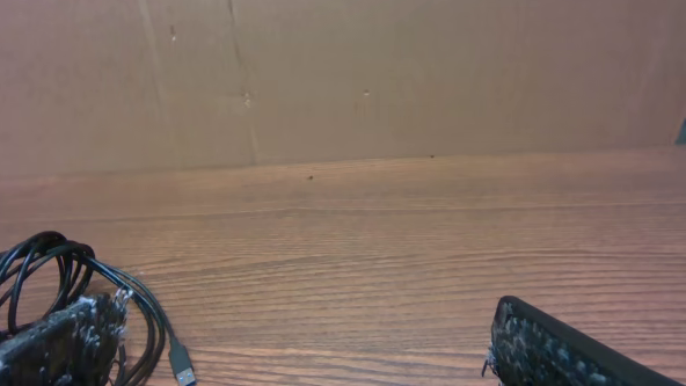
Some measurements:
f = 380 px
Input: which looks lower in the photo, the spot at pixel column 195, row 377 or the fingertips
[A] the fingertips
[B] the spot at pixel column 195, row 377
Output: B
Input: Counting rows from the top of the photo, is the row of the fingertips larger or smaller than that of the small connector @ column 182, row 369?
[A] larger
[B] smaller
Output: B
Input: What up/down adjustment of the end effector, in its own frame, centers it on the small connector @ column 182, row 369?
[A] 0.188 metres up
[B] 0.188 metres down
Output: B
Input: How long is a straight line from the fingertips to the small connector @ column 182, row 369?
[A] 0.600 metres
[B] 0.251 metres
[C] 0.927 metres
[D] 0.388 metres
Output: B
